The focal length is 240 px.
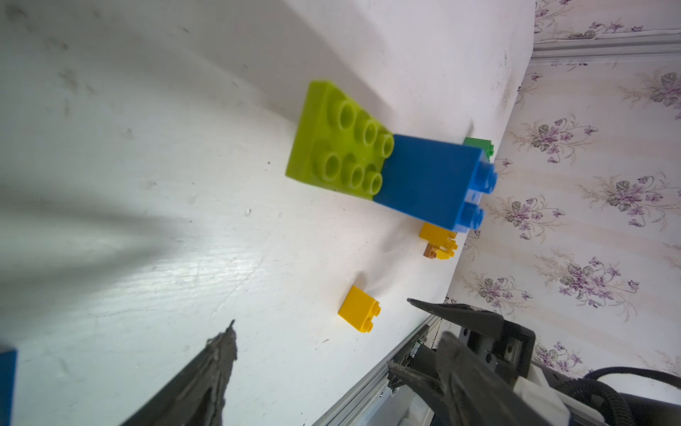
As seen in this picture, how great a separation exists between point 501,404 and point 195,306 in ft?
0.44

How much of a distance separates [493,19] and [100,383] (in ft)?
1.70

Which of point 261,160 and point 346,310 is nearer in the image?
point 261,160

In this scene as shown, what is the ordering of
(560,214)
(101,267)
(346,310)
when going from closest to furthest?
(101,267), (346,310), (560,214)

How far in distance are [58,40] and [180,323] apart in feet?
0.37

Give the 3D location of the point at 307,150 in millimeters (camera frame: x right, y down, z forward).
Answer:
(-9, -18, 78)

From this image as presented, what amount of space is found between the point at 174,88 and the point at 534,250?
34.69 inches

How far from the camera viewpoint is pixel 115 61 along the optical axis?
3.09 inches

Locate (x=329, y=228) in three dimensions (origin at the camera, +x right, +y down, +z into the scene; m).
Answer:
(-0.005, 0.014, 0.192)

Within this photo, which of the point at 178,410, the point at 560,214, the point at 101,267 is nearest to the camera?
the point at 178,410

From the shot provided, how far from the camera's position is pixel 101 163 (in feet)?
0.27

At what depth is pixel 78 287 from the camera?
89 mm

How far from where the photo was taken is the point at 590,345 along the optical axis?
0.61 m

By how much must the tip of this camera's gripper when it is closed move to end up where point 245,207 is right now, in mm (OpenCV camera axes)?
(-49, -52, 35)

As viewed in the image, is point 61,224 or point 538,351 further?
point 538,351

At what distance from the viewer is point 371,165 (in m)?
0.10

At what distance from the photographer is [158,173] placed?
9.6 cm

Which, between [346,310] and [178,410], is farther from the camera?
[346,310]

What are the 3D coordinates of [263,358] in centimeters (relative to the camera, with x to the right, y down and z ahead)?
(-5.5, 10.5, 18.0)

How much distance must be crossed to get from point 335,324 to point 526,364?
6.99 inches

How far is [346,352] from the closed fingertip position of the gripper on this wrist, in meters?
0.23

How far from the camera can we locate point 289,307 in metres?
0.18

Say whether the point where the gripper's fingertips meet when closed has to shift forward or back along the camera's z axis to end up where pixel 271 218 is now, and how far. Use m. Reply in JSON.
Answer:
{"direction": "forward", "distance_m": 0.050}

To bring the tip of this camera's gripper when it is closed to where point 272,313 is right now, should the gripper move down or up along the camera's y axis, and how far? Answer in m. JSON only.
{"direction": "down", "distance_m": 0.020}

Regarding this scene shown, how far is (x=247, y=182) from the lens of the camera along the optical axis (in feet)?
0.41

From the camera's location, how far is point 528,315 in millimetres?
690
